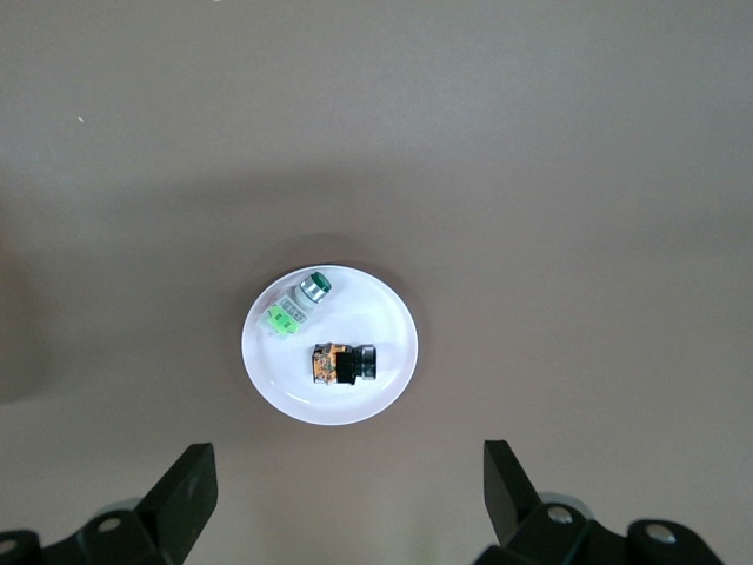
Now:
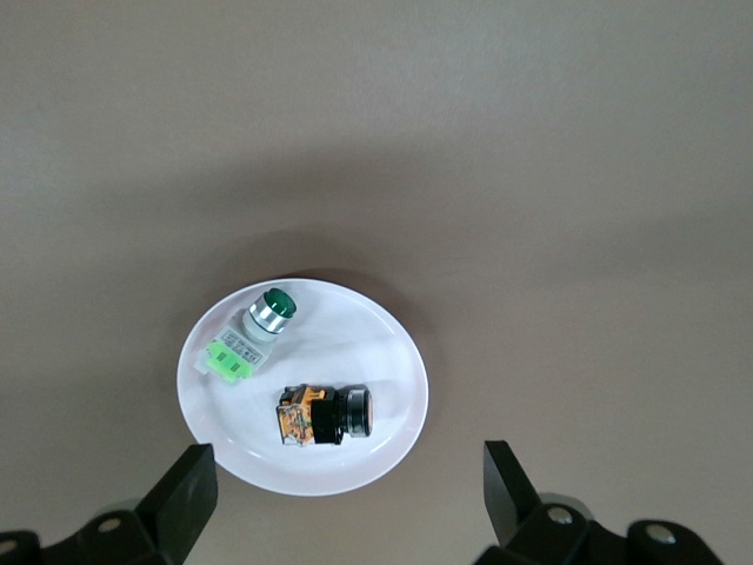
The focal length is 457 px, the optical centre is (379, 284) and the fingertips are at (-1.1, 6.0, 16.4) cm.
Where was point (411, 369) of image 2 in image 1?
[406, 335]
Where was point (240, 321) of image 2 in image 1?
[293, 293]
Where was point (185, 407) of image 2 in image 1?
[245, 355]
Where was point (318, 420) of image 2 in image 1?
[340, 366]
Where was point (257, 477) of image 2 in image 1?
[291, 410]
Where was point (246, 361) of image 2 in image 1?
[295, 321]
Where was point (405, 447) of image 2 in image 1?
[398, 391]
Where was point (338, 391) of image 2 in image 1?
[354, 348]
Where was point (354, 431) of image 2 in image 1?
[366, 375]
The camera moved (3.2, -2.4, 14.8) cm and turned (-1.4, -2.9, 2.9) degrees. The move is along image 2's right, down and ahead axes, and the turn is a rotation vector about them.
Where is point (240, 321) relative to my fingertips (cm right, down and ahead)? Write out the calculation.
In image 1: (293, 293)
Lens distortion: small
Without the rotation = (293, 293) rotated by (1.4, 2.9, -2.9) degrees = (317, 286)
Parallax in x = 317 - 240 = 77 px
Pixels from centre = 317 - 379 = -62 px
Depth = (focal length * move right - pixels from centre * move ahead) / parallax = (457 * 3.2 - (-62) * 14.8) / 77 = (1462.4 - (-917.6)) / 77 = 2380 / 77 = 30.9 cm
Right of the camera = (x - centre x) * depth / focal length = (240 - 379) * 30.9 / 457 = -9.4 cm
Down from the camera = (y - centre y) * depth / focal length = (321 - 284) * 30.9 / 457 = 2.5 cm
Offset = (right, down, depth) - fingertips = (-9.4, 2.5, 30.9) - (-1.1, 6.0, 16.4) = (-8.3, -3.5, 14.5) cm
Would closing now pinch that exact spot? no
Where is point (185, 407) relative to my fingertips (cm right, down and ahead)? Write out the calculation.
In image 1: (245, 355)
Lens distortion: small
Without the rotation = (245, 355) rotated by (1.4, 2.9, -2.9) degrees = (274, 349)
Parallax in x = 274 - 185 = 89 px
Pixels from centre = 274 - 379 = -105 px
Depth = (focal length * move right - pixels from centre * move ahead) / parallax = (457 * 3.2 - (-105) * 14.8) / 89 = (1462.4 - (-1554)) / 89 = 3016.4 / 89 = 33.9 cm
Right of the camera ≈ -14.5 cm
Down from the camera ≈ 9.2 cm
Offset = (right, down, depth) - fingertips = (-14.5, 9.2, 33.9) - (-1.1, 6.0, 16.4) = (-13.4, 3.2, 17.5) cm
Would closing now pinch that exact spot? no
